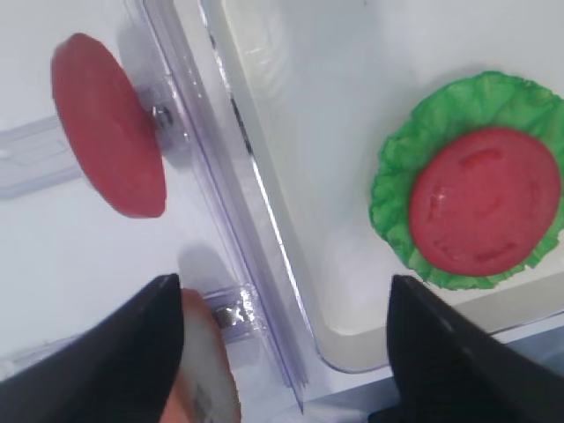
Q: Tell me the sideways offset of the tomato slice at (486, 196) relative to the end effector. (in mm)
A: That's 107 millimeters to the right.
